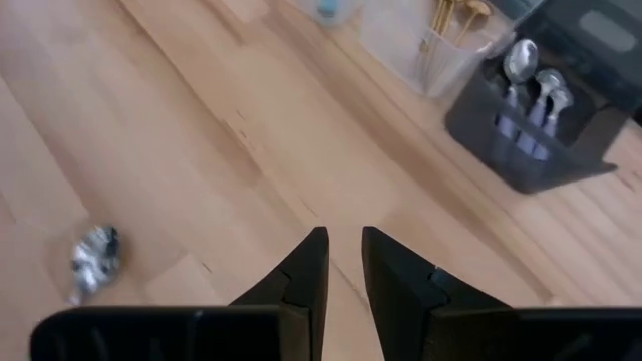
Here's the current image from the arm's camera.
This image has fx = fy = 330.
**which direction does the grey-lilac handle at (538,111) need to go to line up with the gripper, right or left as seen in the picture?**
Left.

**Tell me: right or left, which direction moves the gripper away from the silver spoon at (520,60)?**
Left.

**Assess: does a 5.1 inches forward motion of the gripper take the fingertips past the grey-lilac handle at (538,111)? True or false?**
False.

